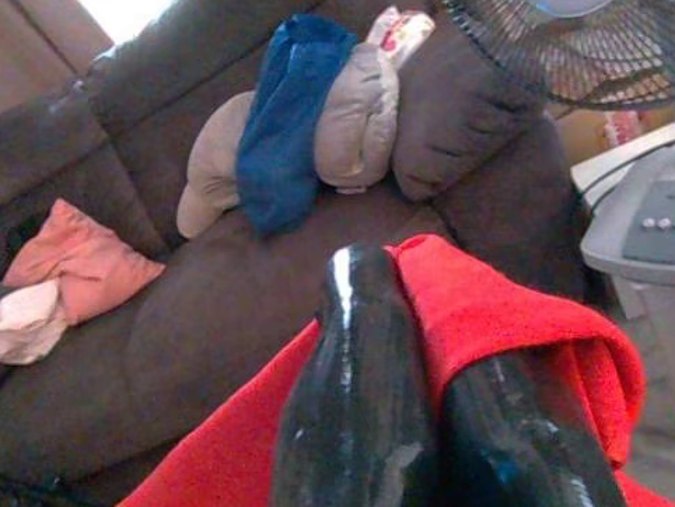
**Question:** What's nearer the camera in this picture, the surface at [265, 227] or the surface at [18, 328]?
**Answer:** The surface at [265, 227].

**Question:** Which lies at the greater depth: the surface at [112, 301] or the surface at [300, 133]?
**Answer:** The surface at [112, 301].

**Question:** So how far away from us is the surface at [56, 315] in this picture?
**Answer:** 51.9 inches.

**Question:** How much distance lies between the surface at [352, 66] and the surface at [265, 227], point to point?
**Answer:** 13.2 inches.

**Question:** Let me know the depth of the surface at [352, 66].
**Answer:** 40.1 inches.

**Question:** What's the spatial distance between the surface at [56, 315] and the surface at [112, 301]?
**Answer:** 5.0 inches.

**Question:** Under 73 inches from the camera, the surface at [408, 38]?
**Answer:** Yes.

